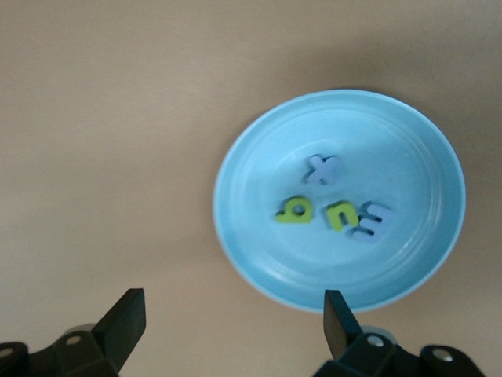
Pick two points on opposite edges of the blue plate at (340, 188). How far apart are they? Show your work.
Actual size ≈ 19.7 cm
Opposite edges: (213, 202), (464, 197)
Apparent size = √((464 - 213)² + (202 - 197)²) = 251 px
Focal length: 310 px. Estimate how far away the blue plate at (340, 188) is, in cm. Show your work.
Distance = focal length × actual size / apparent size = 310 × 19.7 / 251 = 24.3 cm
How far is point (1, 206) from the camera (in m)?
0.323
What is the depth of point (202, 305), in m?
0.337
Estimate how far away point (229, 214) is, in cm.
27.5
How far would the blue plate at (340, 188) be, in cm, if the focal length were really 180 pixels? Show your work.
Distance = focal length × actual size / apparent size = 180 × 19.7 / 251 = 14.1 cm
